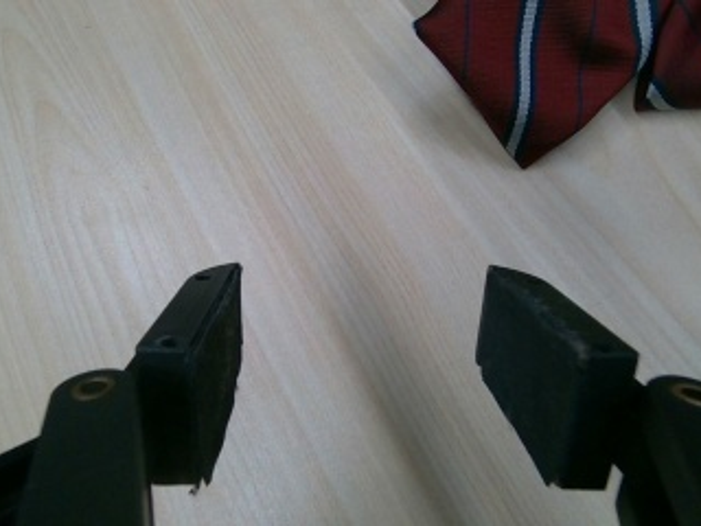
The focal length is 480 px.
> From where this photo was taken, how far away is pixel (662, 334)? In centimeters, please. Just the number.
15.6
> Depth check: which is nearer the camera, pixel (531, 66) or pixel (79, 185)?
pixel (531, 66)
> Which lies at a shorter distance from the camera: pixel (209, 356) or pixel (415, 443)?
pixel (209, 356)
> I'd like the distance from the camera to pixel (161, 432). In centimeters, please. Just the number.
6.9
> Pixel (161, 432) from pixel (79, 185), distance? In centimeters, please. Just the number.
14.7
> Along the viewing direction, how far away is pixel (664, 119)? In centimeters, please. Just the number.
16.9
